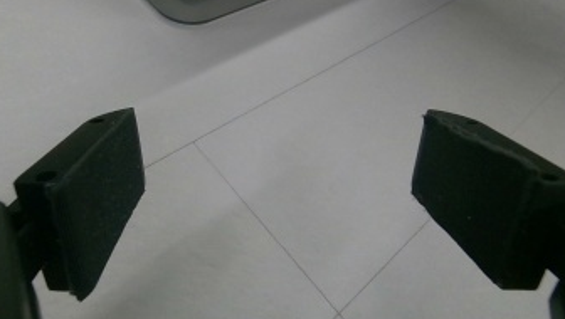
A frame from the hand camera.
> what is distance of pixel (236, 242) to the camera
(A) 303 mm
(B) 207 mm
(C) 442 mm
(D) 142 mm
D
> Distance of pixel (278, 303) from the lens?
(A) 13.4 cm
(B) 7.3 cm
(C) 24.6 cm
A
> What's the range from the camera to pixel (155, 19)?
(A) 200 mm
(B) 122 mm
A
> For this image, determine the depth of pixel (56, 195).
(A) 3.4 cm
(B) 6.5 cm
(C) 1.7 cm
B
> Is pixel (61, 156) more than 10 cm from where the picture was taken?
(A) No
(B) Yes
A
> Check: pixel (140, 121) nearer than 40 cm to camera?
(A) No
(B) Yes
B
